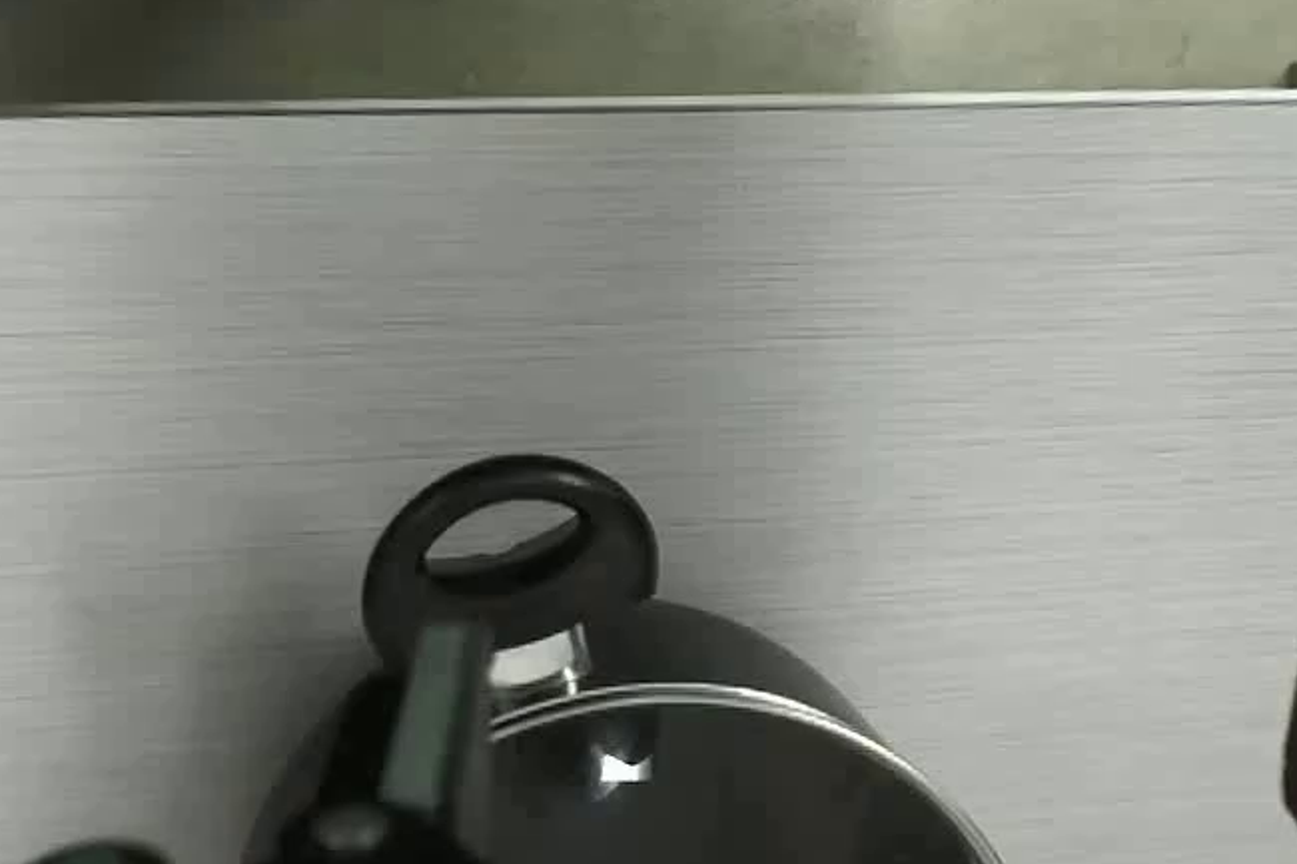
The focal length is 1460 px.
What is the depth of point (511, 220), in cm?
48.3
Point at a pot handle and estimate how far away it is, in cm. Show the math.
Location: (575, 571)
Endpoints: (363, 587), (645, 516)
Size in the image = √((645 − 363)² + (587 − 516)²) = 291 px
Physical size ≈ 8.1 cm
Depth = focal length × physical size ÷ size in the image = 1460 × 8.1 ÷ 291 = 40.6 cm
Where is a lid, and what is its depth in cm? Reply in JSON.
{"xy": [691, 801], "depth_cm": 52.7}
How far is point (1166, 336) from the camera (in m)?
0.54
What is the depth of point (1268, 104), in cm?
52.1
